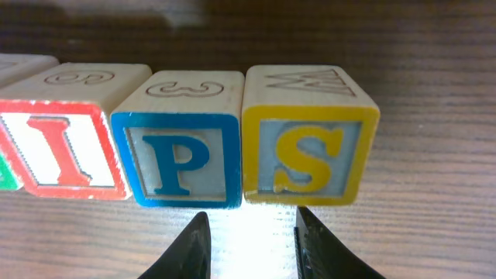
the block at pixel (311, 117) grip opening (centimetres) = 2.9
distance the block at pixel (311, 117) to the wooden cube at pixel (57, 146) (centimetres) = 6.1
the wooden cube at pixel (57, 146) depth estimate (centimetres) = 6.1
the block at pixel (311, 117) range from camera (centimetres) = 5.5
